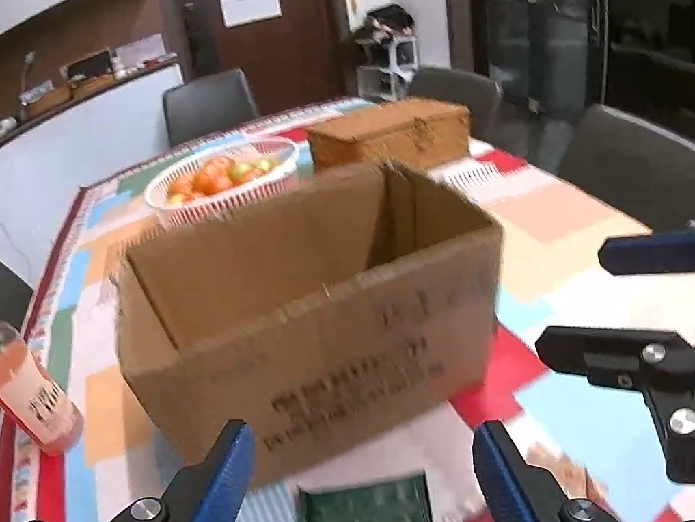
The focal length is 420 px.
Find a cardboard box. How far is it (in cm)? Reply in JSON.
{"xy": [311, 328], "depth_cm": 21.6}
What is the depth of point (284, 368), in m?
0.23
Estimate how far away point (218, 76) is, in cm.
148.4
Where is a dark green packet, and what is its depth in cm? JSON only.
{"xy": [365, 512], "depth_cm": 26.5}
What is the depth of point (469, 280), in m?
0.25
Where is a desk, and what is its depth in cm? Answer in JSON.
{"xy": [551, 248], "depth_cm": 47.5}
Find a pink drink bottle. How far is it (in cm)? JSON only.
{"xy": [17, 365], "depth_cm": 27.3}
